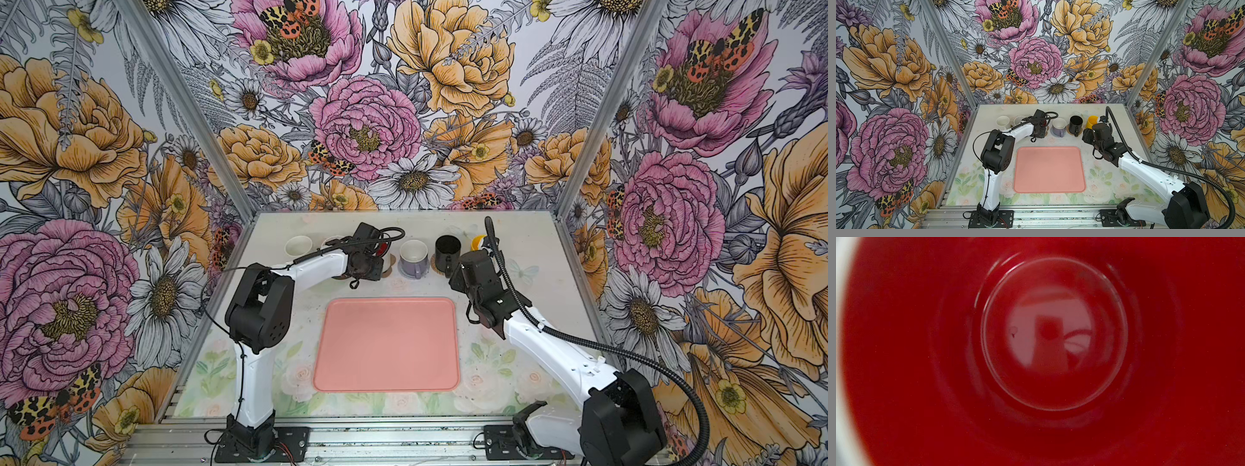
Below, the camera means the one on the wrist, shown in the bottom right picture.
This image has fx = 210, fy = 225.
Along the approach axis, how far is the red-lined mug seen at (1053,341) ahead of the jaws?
Roughly 36 millimetres ahead of the tips.

